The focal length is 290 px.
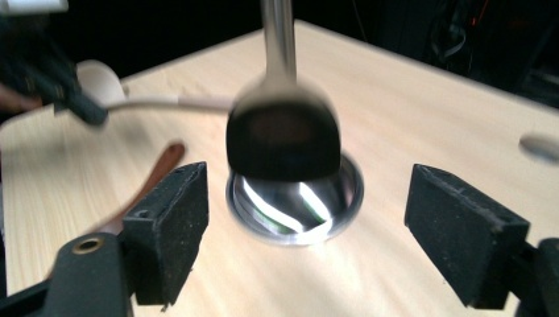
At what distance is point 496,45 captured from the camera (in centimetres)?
143.2

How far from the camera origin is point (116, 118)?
17.22 inches

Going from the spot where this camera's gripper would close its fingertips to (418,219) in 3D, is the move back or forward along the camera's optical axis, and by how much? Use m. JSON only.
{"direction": "back", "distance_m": 0.021}

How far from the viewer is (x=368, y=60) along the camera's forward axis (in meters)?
0.51

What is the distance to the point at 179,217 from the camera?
2.91 inches

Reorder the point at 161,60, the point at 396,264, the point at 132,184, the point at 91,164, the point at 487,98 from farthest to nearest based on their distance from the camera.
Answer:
the point at 161,60, the point at 487,98, the point at 91,164, the point at 132,184, the point at 396,264

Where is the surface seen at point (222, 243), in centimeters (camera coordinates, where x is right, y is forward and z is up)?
(-5.3, 26.8, -8.0)

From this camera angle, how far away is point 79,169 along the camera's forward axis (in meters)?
0.36

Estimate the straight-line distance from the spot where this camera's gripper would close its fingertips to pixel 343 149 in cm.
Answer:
24.8

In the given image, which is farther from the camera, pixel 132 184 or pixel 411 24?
pixel 411 24

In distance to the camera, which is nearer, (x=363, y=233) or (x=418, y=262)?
(x=418, y=262)

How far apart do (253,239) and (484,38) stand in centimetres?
183.6

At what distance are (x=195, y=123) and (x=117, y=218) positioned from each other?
0.17 meters

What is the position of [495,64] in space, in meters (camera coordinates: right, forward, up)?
(1.068, 1.405, 0.465)

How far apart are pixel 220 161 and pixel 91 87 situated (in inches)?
11.20

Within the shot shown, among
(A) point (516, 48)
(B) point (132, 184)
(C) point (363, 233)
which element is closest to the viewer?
(C) point (363, 233)

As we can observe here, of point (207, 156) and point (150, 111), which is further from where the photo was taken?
point (150, 111)

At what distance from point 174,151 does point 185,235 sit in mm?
294

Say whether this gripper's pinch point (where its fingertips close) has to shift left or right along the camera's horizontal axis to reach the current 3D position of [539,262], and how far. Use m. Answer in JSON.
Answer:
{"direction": "right", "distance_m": 0.043}

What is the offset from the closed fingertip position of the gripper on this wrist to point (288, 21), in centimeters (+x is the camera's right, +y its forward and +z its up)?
(-0.3, 8.3, 10.0)

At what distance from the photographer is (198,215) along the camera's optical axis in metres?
0.09

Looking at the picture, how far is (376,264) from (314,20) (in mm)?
1352

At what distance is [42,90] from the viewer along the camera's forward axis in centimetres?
28.2

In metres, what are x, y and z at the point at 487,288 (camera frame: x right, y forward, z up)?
(0.049, 0.067, -0.031)

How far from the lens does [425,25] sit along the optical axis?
3.955 ft

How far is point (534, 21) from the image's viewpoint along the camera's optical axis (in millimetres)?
1108

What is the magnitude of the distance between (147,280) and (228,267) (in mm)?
198
